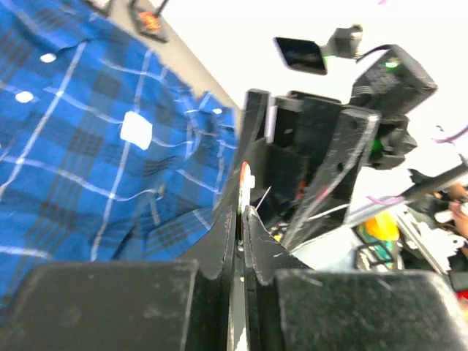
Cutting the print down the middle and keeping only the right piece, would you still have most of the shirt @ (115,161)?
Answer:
no
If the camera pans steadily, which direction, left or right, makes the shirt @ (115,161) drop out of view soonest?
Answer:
right
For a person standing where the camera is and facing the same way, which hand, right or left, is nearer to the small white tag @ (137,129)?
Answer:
left
